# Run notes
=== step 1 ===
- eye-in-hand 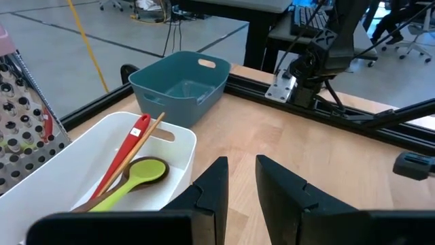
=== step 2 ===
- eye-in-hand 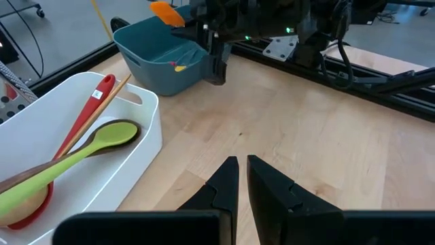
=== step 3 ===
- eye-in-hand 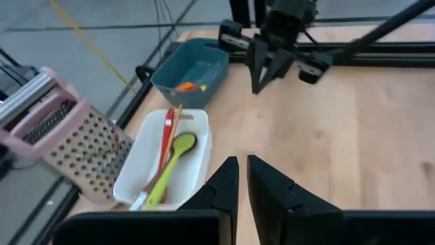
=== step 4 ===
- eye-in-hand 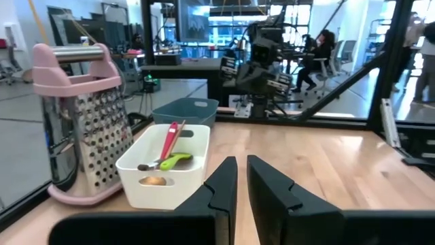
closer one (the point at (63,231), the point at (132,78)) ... The point at (63,231).
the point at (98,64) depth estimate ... 15.3 in.
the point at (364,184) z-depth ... 16.9 in.
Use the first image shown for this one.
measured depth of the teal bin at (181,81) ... 21.5 in.
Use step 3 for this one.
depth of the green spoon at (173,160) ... 16.4 in.
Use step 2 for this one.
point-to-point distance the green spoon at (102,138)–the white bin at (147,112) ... 2.6 in.
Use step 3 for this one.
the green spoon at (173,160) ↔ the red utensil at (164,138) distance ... 1.9 in.
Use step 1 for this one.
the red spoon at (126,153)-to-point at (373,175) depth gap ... 3.6 in.
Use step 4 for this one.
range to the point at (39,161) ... 86.1 in.
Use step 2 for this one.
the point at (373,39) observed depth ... 88.9 in.
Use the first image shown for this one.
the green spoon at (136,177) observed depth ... 11.1 in.
